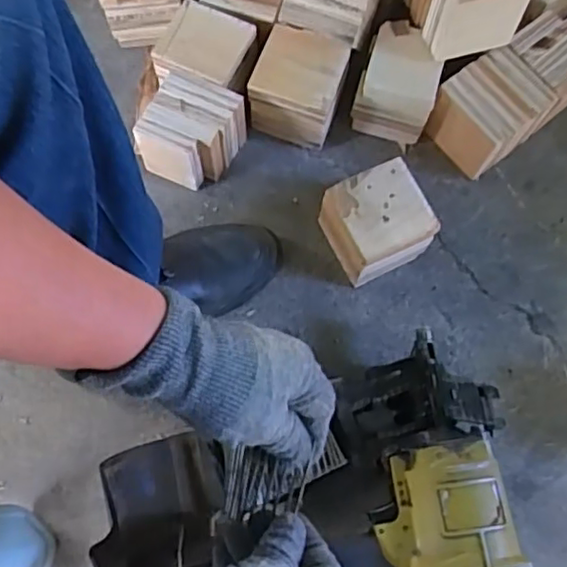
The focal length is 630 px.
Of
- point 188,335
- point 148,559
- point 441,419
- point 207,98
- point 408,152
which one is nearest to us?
point 188,335

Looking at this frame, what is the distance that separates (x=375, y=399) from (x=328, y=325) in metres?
0.106

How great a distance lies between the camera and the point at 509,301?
0.736 metres

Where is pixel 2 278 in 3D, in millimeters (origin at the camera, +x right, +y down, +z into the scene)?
(-127, -2, 281)

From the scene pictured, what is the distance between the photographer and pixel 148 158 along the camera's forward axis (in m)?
0.716

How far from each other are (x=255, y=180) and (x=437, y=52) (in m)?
0.254

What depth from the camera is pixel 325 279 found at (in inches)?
28.79

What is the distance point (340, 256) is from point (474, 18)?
0.962 feet

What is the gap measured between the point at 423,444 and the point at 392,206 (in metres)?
0.243

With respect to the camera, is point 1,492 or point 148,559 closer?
point 148,559

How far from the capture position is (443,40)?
0.697 meters

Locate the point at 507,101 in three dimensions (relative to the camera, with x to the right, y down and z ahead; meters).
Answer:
(0.257, -0.209, 0.723)

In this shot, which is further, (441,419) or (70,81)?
(441,419)

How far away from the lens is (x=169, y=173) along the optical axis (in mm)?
738

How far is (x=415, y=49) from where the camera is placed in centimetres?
72.7

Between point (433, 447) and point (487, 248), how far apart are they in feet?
0.903

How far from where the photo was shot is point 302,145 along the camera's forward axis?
0.779m

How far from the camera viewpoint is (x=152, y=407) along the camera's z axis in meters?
0.682

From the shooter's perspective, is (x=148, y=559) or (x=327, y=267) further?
(x=327, y=267)

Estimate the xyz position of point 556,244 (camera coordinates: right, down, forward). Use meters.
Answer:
(0.331, -0.047, 0.762)

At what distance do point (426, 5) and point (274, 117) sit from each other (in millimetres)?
210

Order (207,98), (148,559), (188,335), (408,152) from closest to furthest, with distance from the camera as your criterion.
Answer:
1. (188,335)
2. (148,559)
3. (207,98)
4. (408,152)

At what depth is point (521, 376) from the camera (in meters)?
0.706
